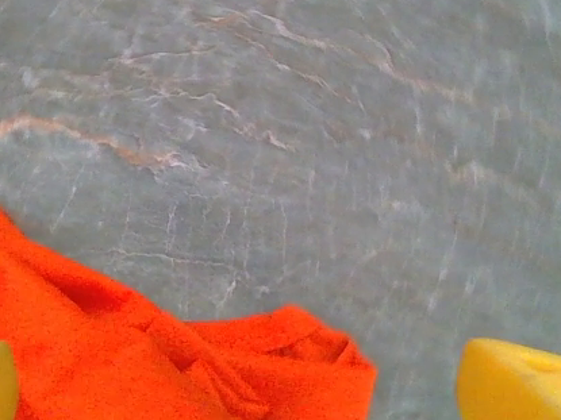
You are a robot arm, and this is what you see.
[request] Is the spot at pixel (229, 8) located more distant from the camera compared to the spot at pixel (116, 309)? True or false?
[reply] true
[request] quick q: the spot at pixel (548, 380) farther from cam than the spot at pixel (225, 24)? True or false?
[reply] false
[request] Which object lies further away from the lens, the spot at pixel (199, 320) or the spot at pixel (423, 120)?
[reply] the spot at pixel (423, 120)
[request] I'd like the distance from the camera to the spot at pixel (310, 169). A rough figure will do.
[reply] 245 millimetres
